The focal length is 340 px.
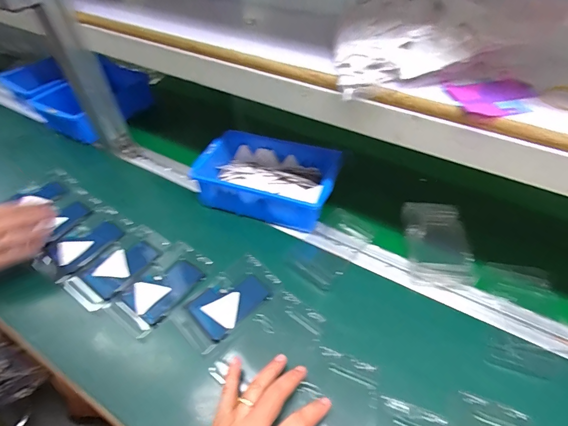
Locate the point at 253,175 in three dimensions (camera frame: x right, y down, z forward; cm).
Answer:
(-4.8, -5.9, 53.1)

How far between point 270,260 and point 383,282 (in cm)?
15.0

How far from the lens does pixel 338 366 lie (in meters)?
0.370

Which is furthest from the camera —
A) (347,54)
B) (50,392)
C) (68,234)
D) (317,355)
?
(50,392)

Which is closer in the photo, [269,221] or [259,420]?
[259,420]

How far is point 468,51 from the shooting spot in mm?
303

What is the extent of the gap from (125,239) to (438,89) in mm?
438

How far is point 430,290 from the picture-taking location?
431 mm

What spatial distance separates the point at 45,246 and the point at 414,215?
20.70 inches

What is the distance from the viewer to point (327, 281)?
431 mm

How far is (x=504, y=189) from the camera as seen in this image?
1.716ft

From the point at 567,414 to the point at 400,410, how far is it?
7.25 inches

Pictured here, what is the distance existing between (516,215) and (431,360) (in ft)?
1.017

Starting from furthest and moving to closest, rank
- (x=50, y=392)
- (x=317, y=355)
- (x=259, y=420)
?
1. (x=50, y=392)
2. (x=317, y=355)
3. (x=259, y=420)

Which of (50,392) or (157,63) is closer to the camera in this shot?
(157,63)

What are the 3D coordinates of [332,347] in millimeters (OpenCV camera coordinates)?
(55, 150, 383)

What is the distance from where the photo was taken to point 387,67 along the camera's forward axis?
318 mm

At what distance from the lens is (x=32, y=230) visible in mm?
435

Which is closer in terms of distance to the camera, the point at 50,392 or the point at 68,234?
the point at 68,234

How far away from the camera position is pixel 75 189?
56.2 cm

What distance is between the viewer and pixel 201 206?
536mm

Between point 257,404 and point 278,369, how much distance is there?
0.042 m

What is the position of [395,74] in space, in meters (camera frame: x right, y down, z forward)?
(0.105, -0.131, 0.323)
